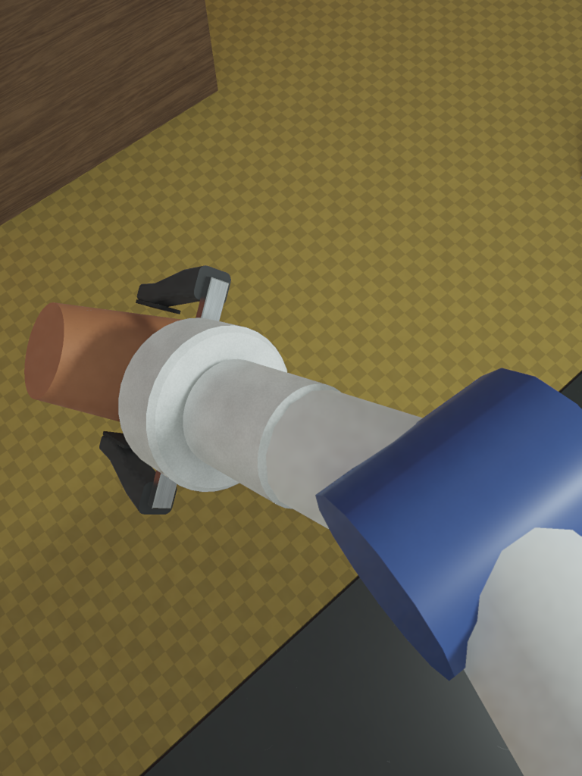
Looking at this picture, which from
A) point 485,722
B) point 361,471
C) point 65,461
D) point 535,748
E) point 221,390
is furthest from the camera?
point 65,461

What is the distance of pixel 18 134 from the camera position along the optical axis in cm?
161.5

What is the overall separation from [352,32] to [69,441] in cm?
171.1

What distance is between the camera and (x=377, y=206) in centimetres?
182.4

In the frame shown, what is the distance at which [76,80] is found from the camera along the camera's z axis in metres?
1.611

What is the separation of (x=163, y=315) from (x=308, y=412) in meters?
1.545

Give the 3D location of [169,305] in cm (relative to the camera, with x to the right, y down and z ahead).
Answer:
(-7.1, -4.8, 33.9)

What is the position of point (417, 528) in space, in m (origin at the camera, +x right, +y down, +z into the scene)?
(0.032, 0.036, 0.149)

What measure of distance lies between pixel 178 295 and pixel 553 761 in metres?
0.258

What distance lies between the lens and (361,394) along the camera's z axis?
5.267ft

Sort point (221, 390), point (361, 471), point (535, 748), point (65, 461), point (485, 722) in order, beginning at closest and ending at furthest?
point (535, 748)
point (361, 471)
point (221, 390)
point (485, 722)
point (65, 461)

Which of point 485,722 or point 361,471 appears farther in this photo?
point 485,722

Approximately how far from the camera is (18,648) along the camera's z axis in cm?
138.5

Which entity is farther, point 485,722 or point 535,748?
point 485,722

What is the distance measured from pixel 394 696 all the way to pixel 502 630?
43.3 centimetres

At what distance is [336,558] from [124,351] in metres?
1.225

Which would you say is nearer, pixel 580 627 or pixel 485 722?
pixel 580 627

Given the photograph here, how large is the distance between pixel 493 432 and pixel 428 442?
0.018 m

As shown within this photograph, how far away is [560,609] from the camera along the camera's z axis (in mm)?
137

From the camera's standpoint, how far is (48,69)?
1533mm

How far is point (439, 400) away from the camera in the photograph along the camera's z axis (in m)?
1.598

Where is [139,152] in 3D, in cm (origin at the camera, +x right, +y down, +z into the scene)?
(-49.2, -76.5, 190.3)

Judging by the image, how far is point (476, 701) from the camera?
51.4cm
